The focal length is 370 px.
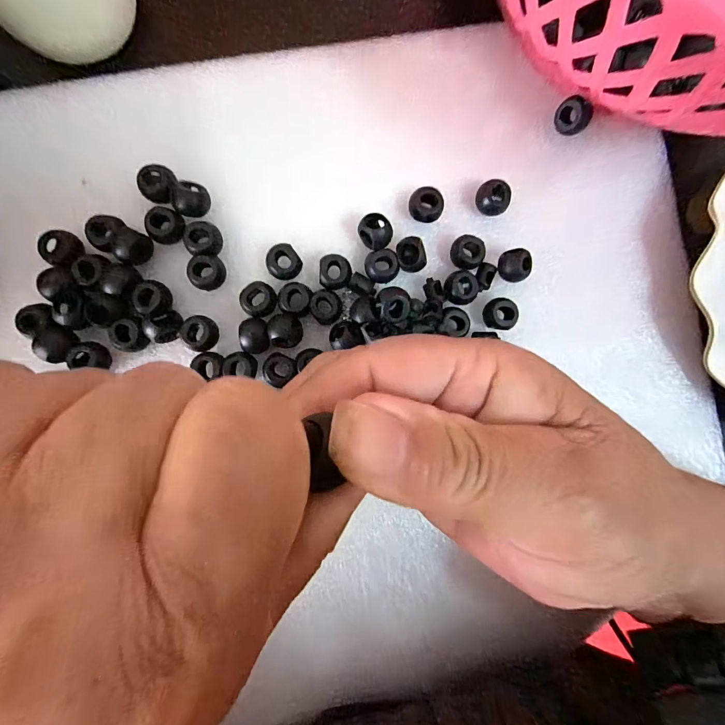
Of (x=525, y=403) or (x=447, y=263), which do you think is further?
(x=447, y=263)

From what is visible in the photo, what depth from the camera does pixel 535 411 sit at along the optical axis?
9.4 centimetres

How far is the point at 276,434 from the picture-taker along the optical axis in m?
0.066

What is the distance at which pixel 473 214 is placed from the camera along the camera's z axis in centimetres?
20.4

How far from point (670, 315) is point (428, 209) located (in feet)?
0.493

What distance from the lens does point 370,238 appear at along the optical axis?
0.610 ft

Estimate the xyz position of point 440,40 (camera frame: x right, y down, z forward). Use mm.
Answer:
(43, -176, 202)

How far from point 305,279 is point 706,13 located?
6.65 inches

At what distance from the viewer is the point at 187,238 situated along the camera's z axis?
0.182 m

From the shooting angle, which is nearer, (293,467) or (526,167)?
(293,467)

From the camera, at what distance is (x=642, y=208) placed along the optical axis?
20.9 centimetres

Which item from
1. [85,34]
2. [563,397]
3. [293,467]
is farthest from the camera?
[85,34]

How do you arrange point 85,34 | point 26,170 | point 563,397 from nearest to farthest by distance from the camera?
1. point 563,397
2. point 85,34
3. point 26,170

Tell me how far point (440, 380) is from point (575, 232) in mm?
169

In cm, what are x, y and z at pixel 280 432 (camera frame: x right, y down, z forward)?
(-1.5, 1.3, 6.7)

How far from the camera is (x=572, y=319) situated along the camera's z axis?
0.693ft

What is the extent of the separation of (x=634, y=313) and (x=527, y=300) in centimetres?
6.4

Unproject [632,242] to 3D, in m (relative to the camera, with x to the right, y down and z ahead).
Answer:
(0.154, -0.068, 0.211)

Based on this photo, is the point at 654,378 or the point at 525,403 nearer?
the point at 525,403

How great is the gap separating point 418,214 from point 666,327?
0.155 meters

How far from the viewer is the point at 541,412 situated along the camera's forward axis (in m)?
0.094

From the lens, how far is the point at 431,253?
7.91 inches
